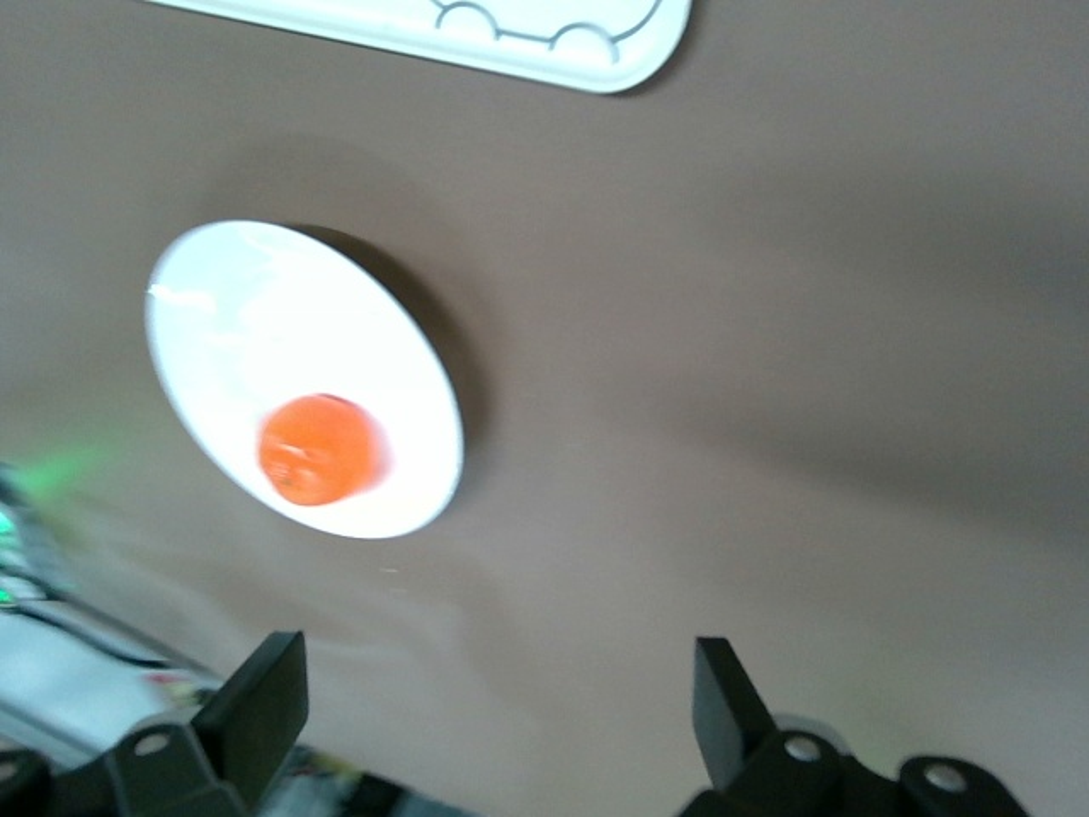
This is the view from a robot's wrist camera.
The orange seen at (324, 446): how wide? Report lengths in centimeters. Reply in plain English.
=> The orange seen at (324, 446) is approximately 7.4 centimeters in width.
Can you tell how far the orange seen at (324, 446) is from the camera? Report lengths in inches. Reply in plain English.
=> In this image, the depth of the orange seen at (324, 446) is roughly 15.8 inches.
